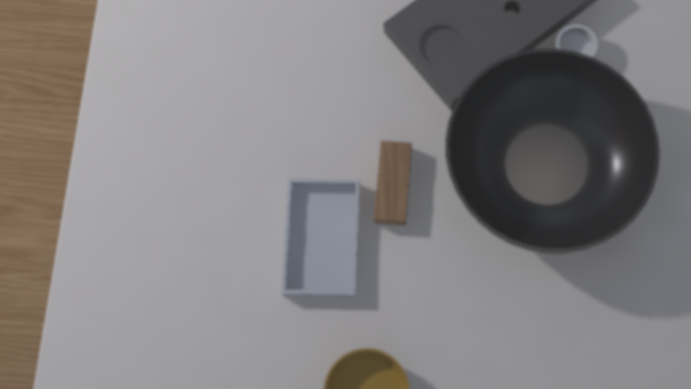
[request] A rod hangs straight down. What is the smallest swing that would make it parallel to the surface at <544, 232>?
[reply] 52 degrees
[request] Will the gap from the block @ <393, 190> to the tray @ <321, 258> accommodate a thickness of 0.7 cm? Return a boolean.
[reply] true
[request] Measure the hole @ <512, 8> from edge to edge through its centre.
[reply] 1.4 cm
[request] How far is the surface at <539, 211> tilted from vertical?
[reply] 82 degrees
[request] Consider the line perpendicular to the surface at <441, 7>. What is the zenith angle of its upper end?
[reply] 0 degrees
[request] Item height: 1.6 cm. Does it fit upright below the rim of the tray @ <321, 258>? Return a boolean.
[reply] false
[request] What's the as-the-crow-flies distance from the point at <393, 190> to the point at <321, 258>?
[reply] 7.7 cm
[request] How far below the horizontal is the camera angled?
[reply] 74 degrees
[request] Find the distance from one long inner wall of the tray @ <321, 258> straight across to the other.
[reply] 5.1 cm
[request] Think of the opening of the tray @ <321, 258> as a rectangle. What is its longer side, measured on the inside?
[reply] 8.5 cm
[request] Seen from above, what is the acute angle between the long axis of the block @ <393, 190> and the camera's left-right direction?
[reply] 85 degrees
